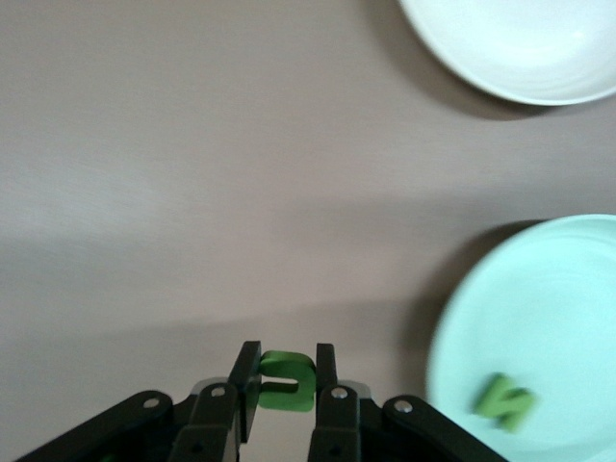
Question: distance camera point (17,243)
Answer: 224 mm

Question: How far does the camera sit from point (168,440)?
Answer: 106 mm

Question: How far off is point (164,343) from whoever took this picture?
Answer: 234 mm

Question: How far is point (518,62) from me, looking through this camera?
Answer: 236 mm

